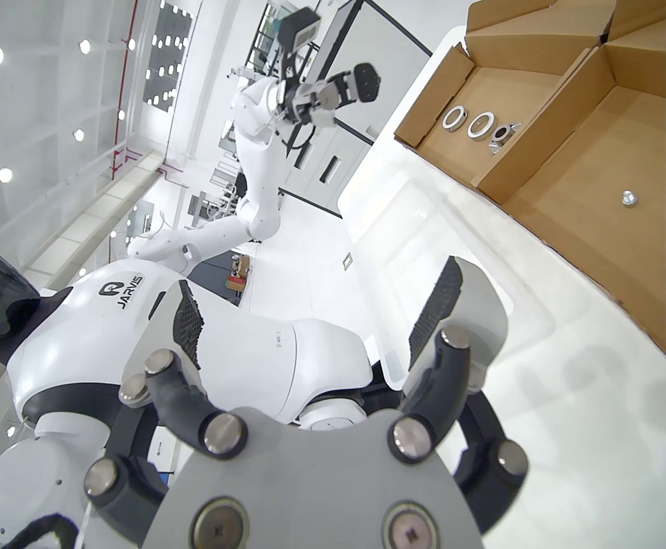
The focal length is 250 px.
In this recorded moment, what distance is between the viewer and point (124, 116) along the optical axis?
16.417ft

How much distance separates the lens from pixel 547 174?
1.045ft

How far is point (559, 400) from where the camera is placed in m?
0.242

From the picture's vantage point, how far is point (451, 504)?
0.046 metres

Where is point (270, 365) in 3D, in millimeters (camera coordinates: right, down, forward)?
(-93, 192, 480)

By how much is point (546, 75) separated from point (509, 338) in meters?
0.419

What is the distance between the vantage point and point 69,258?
432.2 cm

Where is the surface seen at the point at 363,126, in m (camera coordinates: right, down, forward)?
(0.184, -0.572, 1.002)

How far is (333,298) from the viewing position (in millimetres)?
2339

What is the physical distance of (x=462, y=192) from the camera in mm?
444

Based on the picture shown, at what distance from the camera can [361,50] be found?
822 mm

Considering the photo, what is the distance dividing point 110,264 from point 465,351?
0.574 m

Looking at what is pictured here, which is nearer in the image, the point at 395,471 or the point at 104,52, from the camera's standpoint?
the point at 395,471

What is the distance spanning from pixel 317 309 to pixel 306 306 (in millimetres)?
234

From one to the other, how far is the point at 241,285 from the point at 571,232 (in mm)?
5300

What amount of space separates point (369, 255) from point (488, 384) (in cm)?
37.1

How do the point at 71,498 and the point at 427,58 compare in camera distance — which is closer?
the point at 71,498

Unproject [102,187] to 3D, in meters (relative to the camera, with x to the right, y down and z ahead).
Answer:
(-4.545, -1.662, 5.162)

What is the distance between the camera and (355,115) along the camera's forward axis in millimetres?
965

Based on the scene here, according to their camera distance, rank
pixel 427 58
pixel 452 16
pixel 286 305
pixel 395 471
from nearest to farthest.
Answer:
pixel 395 471
pixel 427 58
pixel 452 16
pixel 286 305

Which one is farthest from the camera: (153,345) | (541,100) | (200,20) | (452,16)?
(200,20)

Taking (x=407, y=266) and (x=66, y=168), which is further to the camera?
(x=66, y=168)

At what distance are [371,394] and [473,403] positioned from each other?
0.536 m
